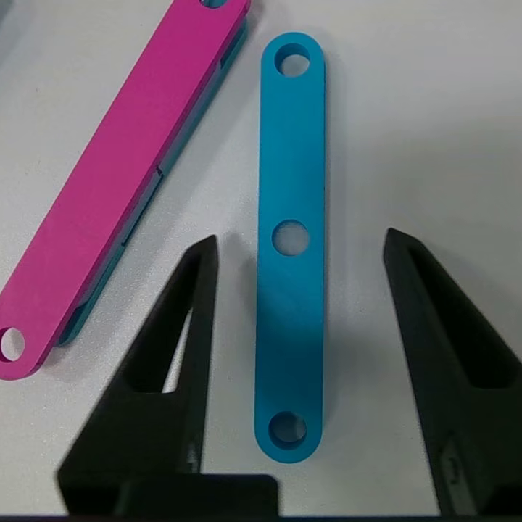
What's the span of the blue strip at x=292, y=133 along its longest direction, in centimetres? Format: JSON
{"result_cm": 11.7}
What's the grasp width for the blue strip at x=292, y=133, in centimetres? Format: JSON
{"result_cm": 1.8}
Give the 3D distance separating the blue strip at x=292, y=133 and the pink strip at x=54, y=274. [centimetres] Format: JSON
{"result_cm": 7.7}
